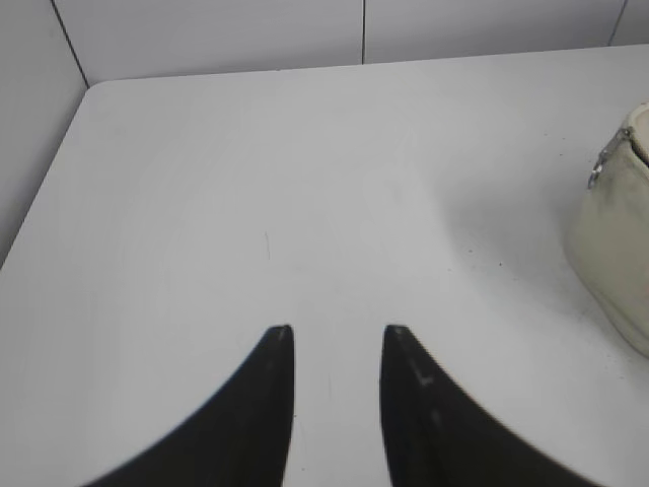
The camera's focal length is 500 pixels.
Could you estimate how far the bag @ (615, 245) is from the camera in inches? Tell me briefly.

Somewhere near 14.8 inches.

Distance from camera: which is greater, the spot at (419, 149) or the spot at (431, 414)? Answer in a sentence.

I think the spot at (419, 149).

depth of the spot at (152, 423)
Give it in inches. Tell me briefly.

Looks like 14.2 inches.

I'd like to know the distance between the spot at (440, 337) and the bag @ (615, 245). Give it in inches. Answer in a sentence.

I'd say 5.8 inches.

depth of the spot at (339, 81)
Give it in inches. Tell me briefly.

About 26.7 inches from the camera.

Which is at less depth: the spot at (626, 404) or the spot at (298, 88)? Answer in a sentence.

The spot at (626, 404) is closest.

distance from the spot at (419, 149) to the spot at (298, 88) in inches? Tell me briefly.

Approximately 7.8 inches.

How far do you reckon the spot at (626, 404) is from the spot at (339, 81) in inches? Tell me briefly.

About 19.4 inches apart.

